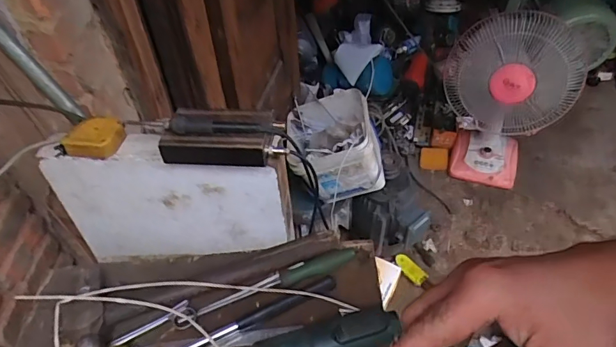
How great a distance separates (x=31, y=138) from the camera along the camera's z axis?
79.0 cm

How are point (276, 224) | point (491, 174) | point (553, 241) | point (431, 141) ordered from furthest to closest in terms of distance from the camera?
point (431, 141), point (491, 174), point (553, 241), point (276, 224)

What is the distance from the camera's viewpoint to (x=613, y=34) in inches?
72.64

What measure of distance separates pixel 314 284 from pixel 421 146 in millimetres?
1309

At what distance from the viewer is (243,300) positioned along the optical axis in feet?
1.948

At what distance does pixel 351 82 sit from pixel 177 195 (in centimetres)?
131.4

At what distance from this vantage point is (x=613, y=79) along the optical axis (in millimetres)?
1890

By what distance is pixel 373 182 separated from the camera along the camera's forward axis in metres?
1.205

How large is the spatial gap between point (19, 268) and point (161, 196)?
37.4 cm

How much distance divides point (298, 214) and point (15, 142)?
68.8 centimetres

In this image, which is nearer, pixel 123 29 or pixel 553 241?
pixel 123 29

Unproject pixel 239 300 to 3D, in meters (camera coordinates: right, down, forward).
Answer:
(-0.089, 0.165, 0.593)

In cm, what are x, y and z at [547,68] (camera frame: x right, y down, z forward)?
(70.9, -31.0, 134.2)

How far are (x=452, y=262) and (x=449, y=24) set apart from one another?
1067mm

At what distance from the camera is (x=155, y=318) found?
1.928 feet

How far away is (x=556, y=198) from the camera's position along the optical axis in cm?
157.9

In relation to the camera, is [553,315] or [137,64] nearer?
[553,315]

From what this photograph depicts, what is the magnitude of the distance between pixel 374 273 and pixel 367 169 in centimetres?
57.5

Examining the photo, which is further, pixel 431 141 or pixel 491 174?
pixel 431 141

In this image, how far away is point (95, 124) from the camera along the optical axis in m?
0.656

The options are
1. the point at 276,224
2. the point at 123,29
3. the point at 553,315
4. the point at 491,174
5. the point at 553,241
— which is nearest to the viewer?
the point at 553,315

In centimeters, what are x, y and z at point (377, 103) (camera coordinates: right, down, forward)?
(28.1, -28.5, 183.8)

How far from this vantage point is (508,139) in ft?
5.418
